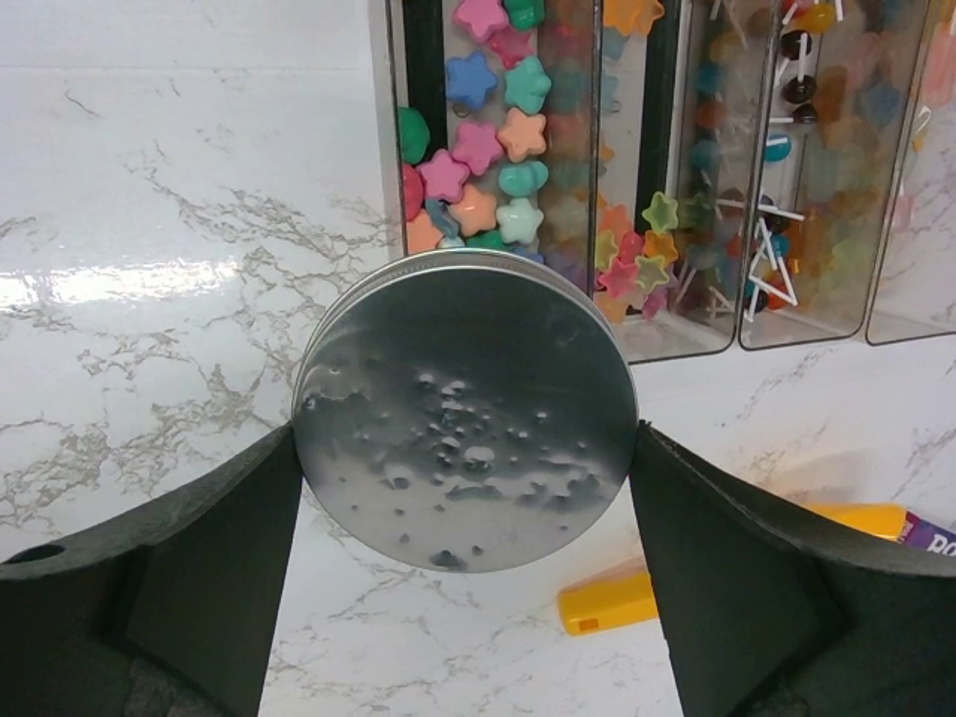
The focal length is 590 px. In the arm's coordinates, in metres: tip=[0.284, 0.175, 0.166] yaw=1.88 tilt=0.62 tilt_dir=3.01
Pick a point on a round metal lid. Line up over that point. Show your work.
Round metal lid: pixel (466, 396)
Where the gripper would land: (467, 441)
Offset right in the picture: about -0.004 m
Offset up in the picture: about 0.017 m
Picture right, in the arm's axes = (cos(yaw), sin(yaw)) = (cos(1.88), sin(1.88)) = (-0.304, 0.953)
Picture up, in the arm's axes = (-sin(yaw), cos(yaw)) = (-0.953, -0.304)
Move = offset right * picture right + offset up * picture up = -0.004 * (-0.304, 0.953) + 0.017 * (-0.953, -0.304) = (-0.015, -0.009) m
New position = tip + move = (0.284, 0.175) + (-0.015, -0.009) = (0.269, 0.166) m
Length of the move = sqrt((-0.015)^2 + (-0.009)^2) = 0.017 m
Lined up before the move (within 0.02 m)? 0.017 < 0.02, so yes
